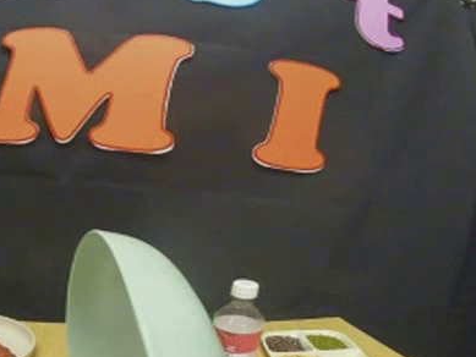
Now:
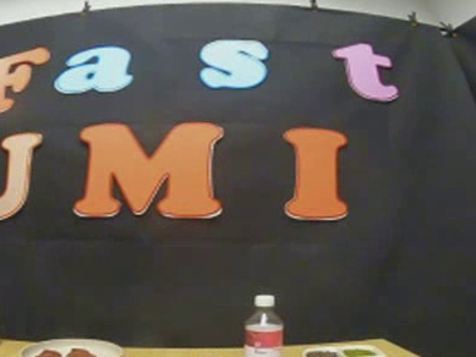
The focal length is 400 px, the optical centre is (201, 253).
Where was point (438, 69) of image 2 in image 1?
[449, 34]
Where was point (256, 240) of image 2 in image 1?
[210, 187]
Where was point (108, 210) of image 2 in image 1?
[21, 136]
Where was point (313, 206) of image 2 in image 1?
[287, 153]
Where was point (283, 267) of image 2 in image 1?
[237, 222]
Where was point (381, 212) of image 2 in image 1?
[360, 170]
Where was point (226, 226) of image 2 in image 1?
[176, 167]
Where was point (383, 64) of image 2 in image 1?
[396, 14]
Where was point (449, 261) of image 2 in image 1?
[421, 238]
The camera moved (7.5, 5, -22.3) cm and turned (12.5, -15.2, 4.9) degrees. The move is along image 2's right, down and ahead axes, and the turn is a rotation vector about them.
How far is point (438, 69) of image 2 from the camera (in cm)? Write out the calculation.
Same point in image 1: (449, 34)
Lens distortion: too large to triangulate
Estimated depth ≈ 87.7 cm
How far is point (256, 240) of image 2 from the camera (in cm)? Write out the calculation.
Same point in image 1: (210, 187)
Lens distortion: too large to triangulate
Estimated depth ≈ 92.1 cm
